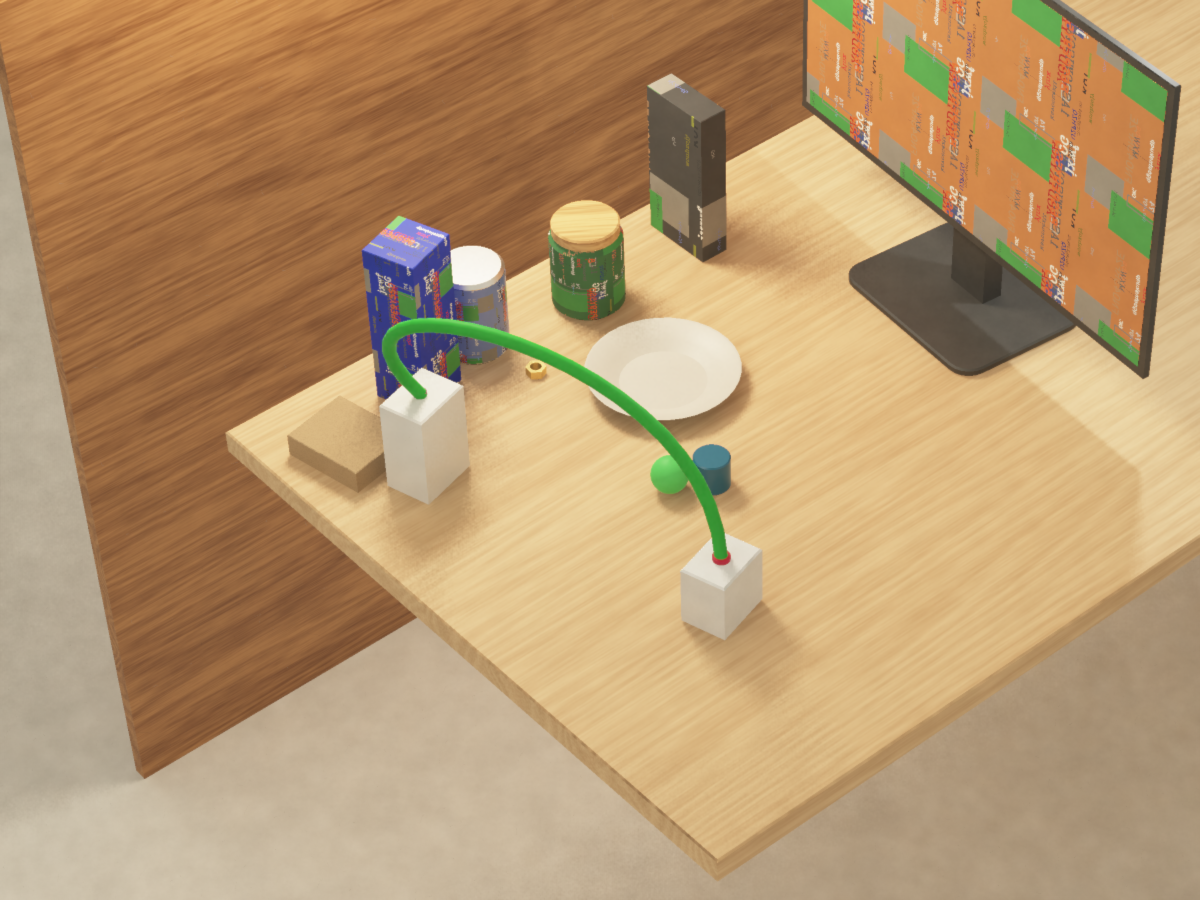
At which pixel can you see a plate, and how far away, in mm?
(667, 366), 3320 mm

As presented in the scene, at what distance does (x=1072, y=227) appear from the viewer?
3144mm

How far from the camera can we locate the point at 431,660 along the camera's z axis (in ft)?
13.612

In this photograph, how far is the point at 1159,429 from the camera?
10.585 feet

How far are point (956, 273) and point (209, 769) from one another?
1.245 metres

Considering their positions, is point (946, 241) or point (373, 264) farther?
point (946, 241)

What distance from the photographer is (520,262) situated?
13.027 feet

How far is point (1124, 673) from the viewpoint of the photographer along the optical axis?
4089mm

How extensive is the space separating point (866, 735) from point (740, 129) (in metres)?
1.388

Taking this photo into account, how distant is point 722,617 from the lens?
3.000 metres

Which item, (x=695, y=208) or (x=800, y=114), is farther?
(x=800, y=114)

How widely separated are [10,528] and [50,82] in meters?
1.190

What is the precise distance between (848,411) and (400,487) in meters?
0.477

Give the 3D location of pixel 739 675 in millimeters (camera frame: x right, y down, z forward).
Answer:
(134, 216, 2986)

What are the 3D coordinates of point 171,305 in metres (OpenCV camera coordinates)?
(-0.495, -0.167, 3.603)

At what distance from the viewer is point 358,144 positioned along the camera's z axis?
3668 millimetres

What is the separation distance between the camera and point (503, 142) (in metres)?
3.833

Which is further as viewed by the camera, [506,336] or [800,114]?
[800,114]

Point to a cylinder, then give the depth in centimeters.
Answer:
[714,467], 315.0 centimeters
